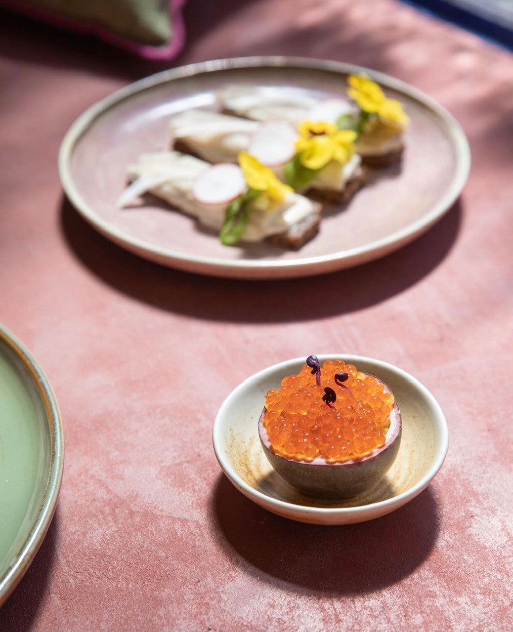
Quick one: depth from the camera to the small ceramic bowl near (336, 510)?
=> About 0.375 m.
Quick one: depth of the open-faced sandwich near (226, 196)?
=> About 0.530 m.
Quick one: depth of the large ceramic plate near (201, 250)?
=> About 0.527 m.
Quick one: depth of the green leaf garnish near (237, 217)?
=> About 0.529 m.
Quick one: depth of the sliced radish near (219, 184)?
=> About 0.537 m.
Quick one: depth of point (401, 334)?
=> About 0.486 m.
